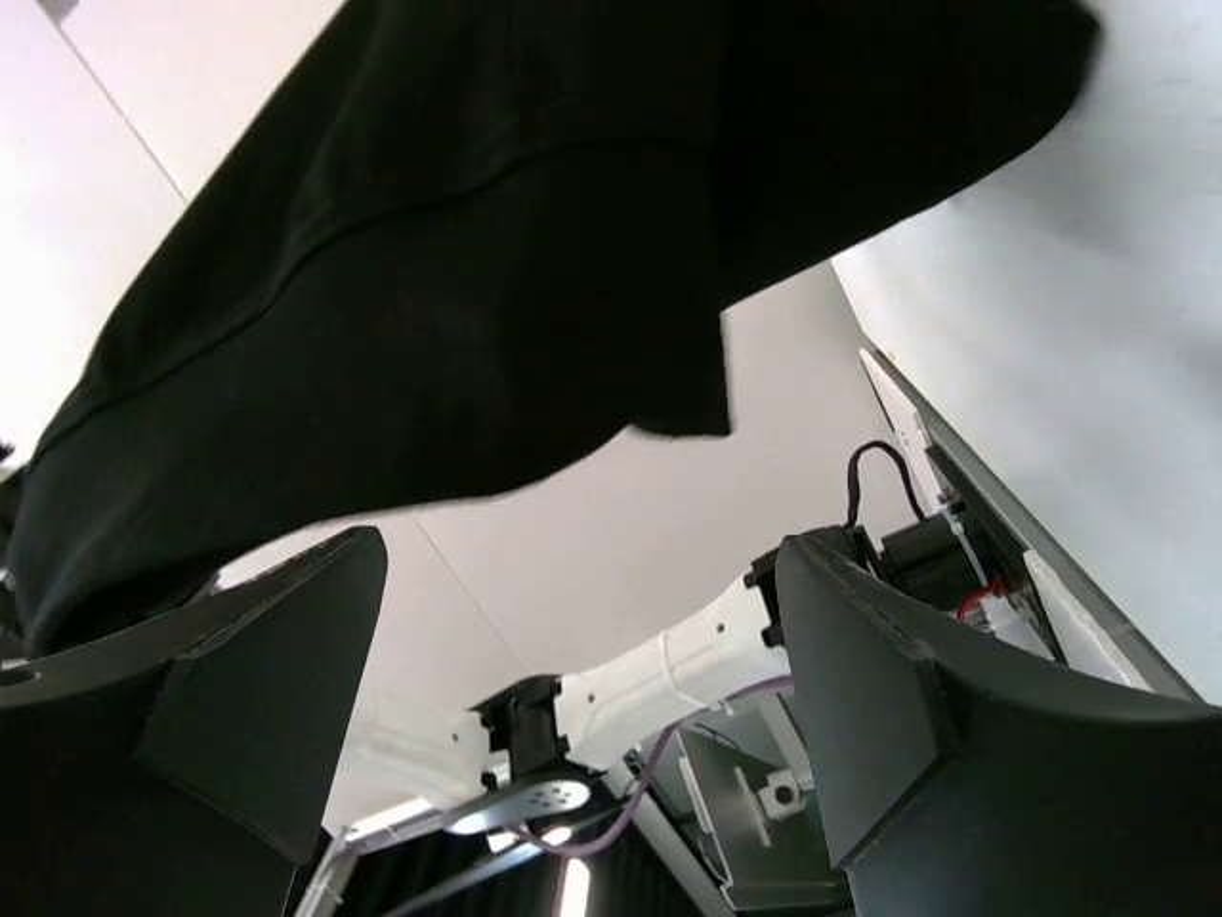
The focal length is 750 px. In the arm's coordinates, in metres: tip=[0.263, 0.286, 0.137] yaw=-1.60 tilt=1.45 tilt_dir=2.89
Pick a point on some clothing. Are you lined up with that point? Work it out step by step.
Clothing: pixel (535, 230)
Spot straight below the gripper: right of the picture
Error right in the picture ~ -0.046 m
Error up in the picture ~ -0.056 m
Picture right, in the arm's axes = (cos(yaw), sin(yaw)) = (cos(-1.60), sin(-1.60)) = (-0.029, -1.000)
Picture up, in the arm's axes = (-sin(yaw), cos(yaw)) = (1.000, -0.029)
Move = error right * picture right + error up * picture up = -0.046 * (-0.029, -1.000) + (-0.056) * (1.000, -0.029) = (-0.055, 0.048) m
Target = tip + move = (0.263, 0.286) + (-0.055, 0.048) = (0.208, 0.334) m
Length of the move = sqrt((-0.055)**2 + 0.048**2) = 0.073 m
Lined up (within 0.02 m)? 0.073 >= 0.02, so no
